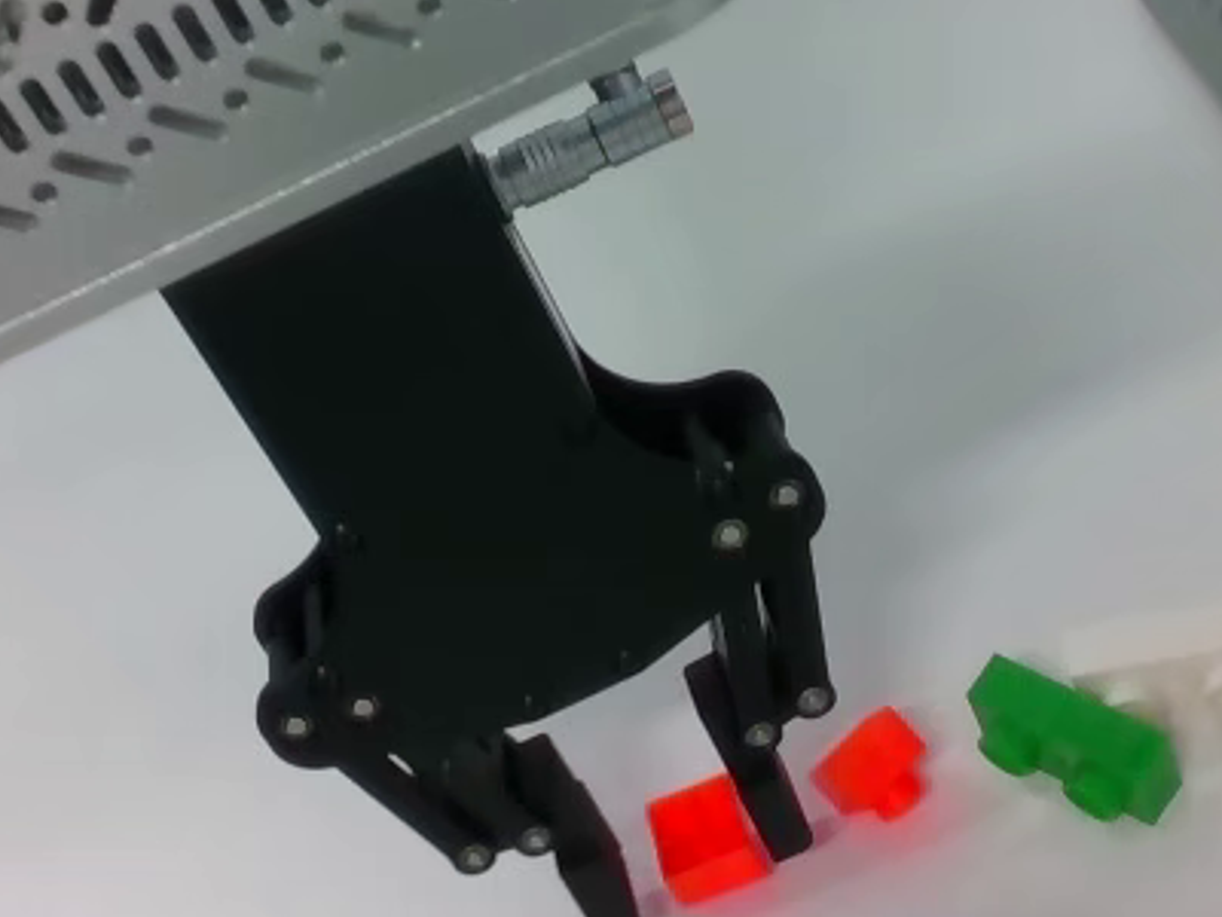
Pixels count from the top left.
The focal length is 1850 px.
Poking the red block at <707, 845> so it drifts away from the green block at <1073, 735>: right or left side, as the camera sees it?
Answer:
right
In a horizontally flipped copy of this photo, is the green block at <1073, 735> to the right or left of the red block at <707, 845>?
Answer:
left
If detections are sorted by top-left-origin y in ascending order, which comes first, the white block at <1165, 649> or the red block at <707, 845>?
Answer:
the white block
